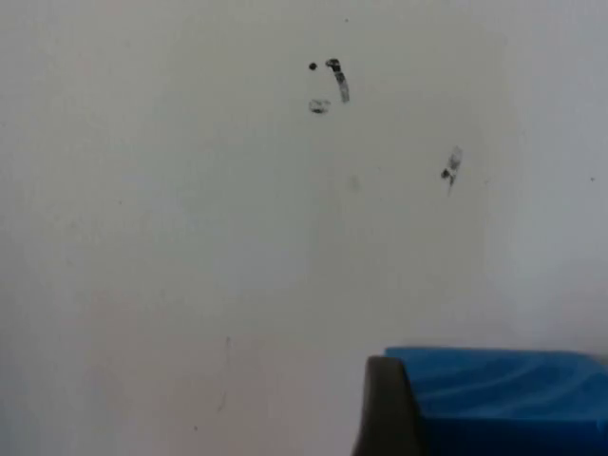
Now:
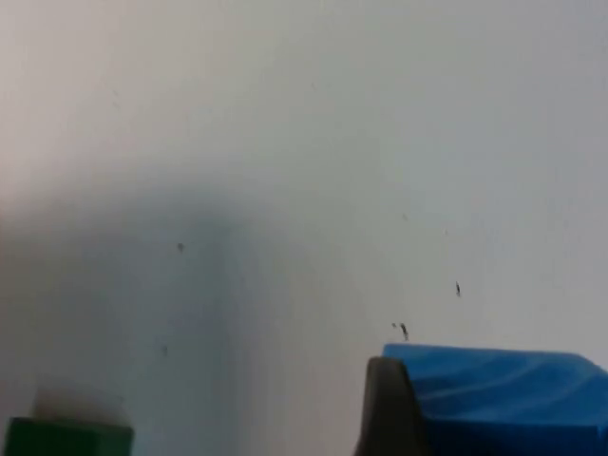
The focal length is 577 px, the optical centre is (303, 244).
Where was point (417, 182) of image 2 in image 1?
out of view
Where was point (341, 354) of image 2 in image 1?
[237, 182]
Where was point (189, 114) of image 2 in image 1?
out of view
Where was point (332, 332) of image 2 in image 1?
[210, 139]
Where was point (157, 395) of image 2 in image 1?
out of view
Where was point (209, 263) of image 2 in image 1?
out of view
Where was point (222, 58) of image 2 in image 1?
out of view
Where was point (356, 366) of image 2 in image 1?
[272, 200]
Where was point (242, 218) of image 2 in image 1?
out of view
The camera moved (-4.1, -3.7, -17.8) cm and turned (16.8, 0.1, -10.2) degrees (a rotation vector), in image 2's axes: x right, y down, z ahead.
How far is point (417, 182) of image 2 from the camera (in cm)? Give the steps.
Same point in image 1: out of view, so can't triangulate
Depth ~ 35.2 cm
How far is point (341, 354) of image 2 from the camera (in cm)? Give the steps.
Same point in image 1: (237, 182)
Lens distortion: small
Without the rotation = (237, 182) rotated by (-16.8, -0.1, 10.2) degrees = (232, 341)
Shift in x = 232 - 341 = -109 px
Pixels from centre = 232 - 303 = -71 px
Depth = (focal length * move right - pixels from centre * move ahead) / shift = (577 * (-4.1) - (-71) * (-17.8)) / (-109) = (-2365.7 - 1263.8) / (-109) = -3629.5 / (-109) = 33.3 cm
